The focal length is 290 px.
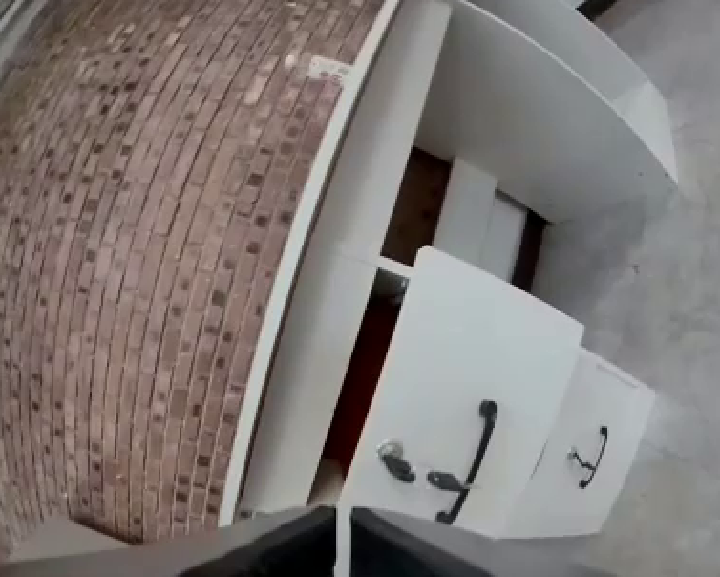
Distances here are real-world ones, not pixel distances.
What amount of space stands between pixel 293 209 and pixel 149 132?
587mm

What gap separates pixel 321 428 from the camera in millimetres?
286

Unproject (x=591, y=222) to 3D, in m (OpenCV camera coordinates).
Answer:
(0.733, -0.247, 0.819)

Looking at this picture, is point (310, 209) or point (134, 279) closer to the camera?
point (310, 209)

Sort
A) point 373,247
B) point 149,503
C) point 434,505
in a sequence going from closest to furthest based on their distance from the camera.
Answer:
point 434,505 → point 373,247 → point 149,503

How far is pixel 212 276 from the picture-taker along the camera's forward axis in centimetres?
83.7

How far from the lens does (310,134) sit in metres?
0.943

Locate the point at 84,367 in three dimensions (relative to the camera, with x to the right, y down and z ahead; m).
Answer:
(-0.936, 0.212, 0.719)

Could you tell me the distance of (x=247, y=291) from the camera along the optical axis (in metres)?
0.854

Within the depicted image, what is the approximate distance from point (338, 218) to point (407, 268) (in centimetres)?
9.4

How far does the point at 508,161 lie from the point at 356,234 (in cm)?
71.8

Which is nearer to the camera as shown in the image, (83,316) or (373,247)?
(373,247)

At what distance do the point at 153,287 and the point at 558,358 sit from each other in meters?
1.003

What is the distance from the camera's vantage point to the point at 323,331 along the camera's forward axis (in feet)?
0.985

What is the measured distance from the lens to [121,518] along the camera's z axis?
0.669 m

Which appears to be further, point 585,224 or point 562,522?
point 585,224

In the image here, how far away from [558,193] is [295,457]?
3.328 feet

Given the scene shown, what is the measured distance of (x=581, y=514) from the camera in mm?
369

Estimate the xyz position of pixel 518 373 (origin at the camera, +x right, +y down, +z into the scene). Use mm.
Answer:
(136, 66, 223)

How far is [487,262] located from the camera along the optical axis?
37.56 inches

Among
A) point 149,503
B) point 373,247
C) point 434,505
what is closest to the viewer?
point 434,505

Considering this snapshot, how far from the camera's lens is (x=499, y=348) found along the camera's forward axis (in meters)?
0.220

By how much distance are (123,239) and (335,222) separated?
0.871m
